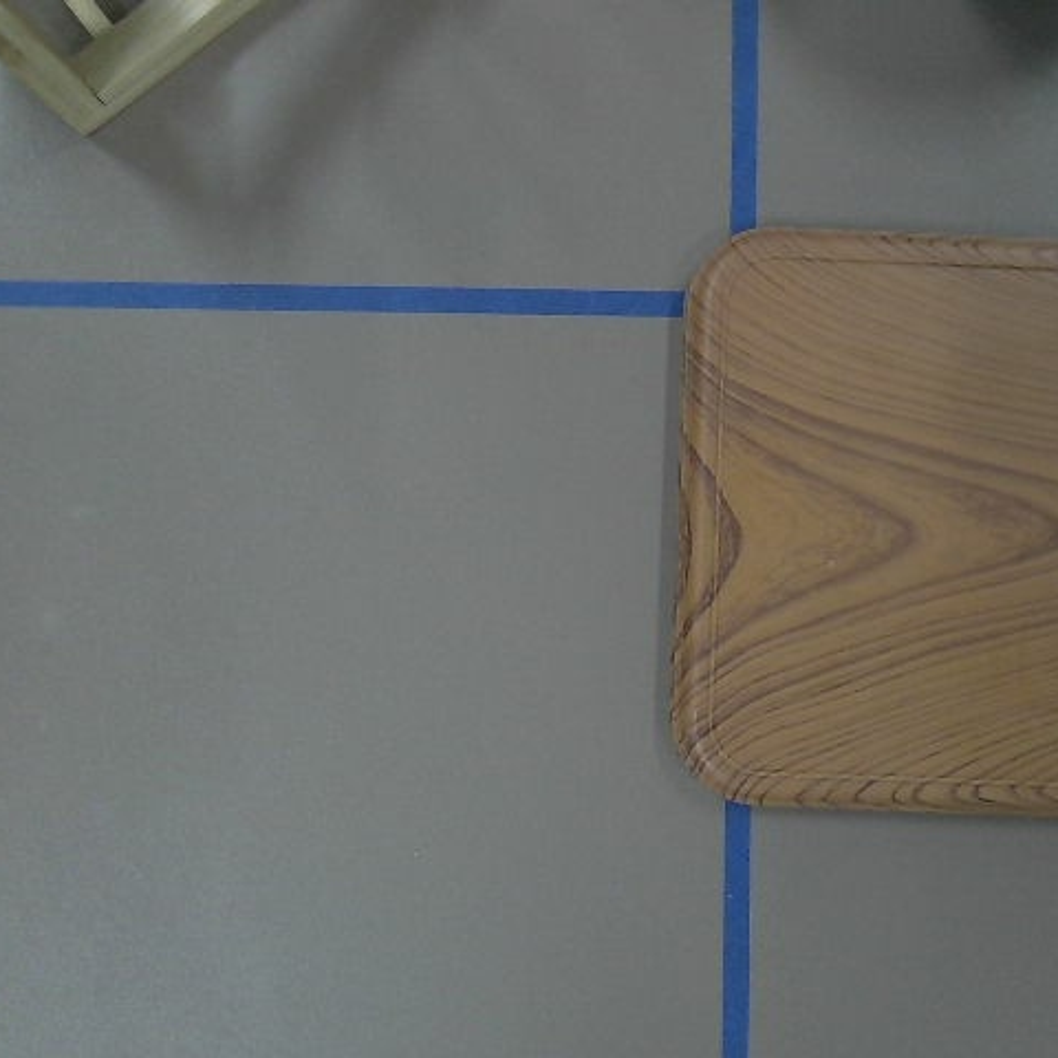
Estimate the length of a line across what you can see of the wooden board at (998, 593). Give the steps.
Physical span ~ 21.4 cm
Opposite edges: (991, 813), (1010, 242)
Apparent span = sqrt((1010 - 991)**2 + (813 - 242)**2) = 571 px
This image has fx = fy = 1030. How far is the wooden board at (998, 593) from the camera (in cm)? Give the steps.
Distance = focal length * physical span / apparent span = 1030 * 21.4 / 571 = 38.6 cm
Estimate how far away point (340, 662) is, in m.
0.391
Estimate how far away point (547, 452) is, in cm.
39.4
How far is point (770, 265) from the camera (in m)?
0.385
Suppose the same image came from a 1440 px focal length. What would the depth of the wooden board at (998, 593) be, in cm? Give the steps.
Distance = focal length * physical span / apparent span = 1440 * 21.4 / 571 = 54.0 cm
